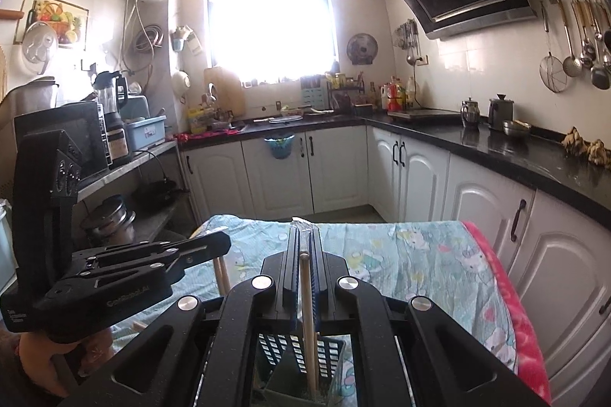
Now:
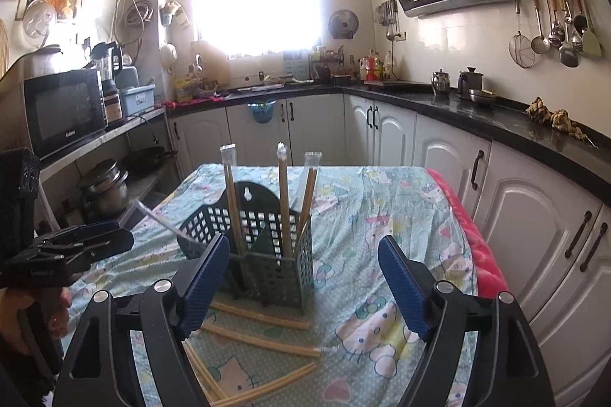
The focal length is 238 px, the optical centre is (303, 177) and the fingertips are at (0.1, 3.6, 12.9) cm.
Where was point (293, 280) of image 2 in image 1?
out of view
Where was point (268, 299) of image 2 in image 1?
out of view
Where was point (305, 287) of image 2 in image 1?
[331, 395]
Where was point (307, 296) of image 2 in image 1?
[334, 405]
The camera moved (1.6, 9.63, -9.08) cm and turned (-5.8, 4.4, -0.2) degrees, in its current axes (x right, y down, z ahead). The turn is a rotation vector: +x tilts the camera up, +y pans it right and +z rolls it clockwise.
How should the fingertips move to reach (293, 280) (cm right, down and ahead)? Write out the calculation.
Same point in image 1: out of view, so can't triangulate
Depth ≈ 26.4 cm
Right of the camera ≈ -1.3 cm
Down from the camera ≈ 12.3 cm
From the fingertips = (right, down, depth) - fingertips = (-1.3, 12.3, 26.4) - (0.1, 3.6, 12.9) = (-1.4, 8.7, 13.5) cm
Would closing now pinch that exact spot? no
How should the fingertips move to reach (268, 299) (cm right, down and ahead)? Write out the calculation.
Same point in image 1: out of view, so can't triangulate
Depth ≈ 30.2 cm
Right of the camera ≈ -5.0 cm
Down from the camera ≈ 17.2 cm
From the fingertips = (right, down, depth) - fingertips = (-5.0, 17.2, 30.2) - (0.1, 3.6, 12.9) = (-5.1, 13.6, 17.3) cm
Would closing now pinch that exact spot? no
